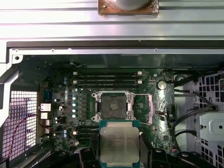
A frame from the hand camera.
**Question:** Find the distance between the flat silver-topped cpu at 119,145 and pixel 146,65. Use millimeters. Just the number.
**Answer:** 207

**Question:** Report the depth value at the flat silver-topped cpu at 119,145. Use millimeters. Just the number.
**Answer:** 149

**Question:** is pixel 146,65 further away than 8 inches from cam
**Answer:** yes

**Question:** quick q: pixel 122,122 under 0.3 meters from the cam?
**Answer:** yes

